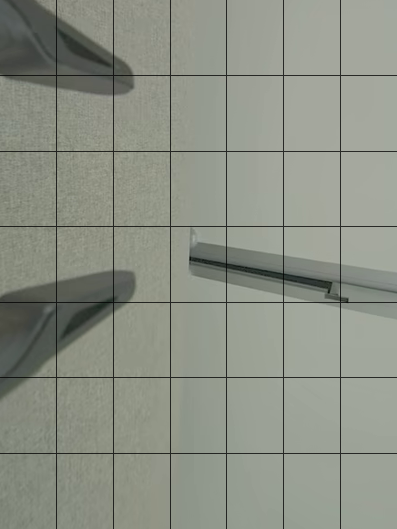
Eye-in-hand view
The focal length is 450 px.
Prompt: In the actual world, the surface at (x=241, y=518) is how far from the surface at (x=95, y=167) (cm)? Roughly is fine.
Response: 79 cm

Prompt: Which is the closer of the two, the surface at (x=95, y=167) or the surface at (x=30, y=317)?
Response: The surface at (x=30, y=317)

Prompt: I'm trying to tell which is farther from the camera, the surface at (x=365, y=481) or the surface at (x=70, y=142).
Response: The surface at (x=365, y=481)

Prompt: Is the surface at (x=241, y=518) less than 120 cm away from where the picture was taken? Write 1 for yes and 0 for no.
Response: 1

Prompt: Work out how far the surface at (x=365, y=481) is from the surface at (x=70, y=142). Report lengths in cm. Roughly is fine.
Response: 73 cm

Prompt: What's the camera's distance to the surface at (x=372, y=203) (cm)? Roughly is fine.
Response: 69 cm

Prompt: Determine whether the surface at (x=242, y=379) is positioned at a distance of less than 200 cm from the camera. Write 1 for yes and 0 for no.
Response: 1

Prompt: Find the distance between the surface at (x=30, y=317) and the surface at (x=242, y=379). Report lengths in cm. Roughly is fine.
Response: 78 cm

